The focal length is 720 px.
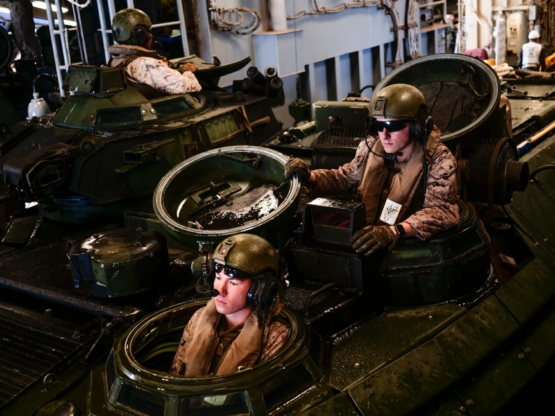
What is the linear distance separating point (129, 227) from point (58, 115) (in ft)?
6.57

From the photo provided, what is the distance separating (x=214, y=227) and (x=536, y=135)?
3.75 m

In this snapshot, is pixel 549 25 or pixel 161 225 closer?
pixel 161 225

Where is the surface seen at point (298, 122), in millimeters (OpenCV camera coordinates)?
(310, -1253, 10570)

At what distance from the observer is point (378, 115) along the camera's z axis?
14.7 feet

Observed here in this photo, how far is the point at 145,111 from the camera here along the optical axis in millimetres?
6291

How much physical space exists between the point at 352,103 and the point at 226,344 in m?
3.68

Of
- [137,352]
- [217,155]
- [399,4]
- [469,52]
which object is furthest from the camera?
[399,4]

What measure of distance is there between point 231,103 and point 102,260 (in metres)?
3.19

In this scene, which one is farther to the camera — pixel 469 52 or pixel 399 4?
pixel 399 4

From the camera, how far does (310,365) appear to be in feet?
11.7

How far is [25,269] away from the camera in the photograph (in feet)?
17.6

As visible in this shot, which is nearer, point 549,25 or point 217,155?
point 217,155

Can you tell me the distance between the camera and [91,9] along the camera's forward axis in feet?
36.1

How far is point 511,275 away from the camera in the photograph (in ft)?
16.2

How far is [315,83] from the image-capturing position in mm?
14286

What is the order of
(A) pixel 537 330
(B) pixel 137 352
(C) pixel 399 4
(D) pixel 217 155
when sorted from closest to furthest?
(B) pixel 137 352 → (A) pixel 537 330 → (D) pixel 217 155 → (C) pixel 399 4

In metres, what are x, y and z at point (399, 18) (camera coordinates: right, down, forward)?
(2.82, -4.37, 16.72)

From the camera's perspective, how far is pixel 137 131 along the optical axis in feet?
20.0

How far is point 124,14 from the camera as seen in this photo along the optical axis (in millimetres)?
6889

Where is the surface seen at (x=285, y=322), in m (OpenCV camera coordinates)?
(0.04, 0.59, 3.73)

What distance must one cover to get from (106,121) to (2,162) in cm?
98

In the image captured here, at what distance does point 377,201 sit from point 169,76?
8.81 ft
